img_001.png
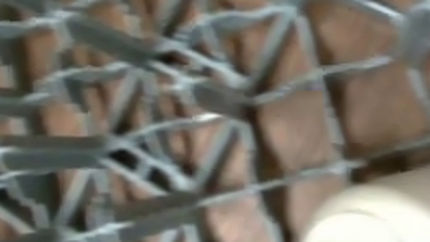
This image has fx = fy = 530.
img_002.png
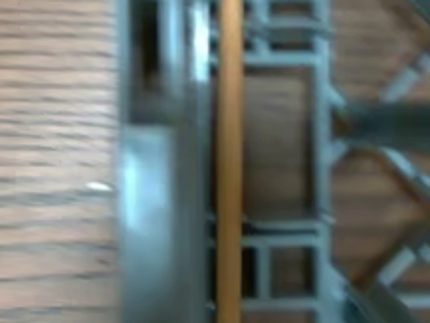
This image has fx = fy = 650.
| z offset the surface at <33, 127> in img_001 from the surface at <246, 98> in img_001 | 0.04 m |
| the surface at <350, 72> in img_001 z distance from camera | 0.24 m |
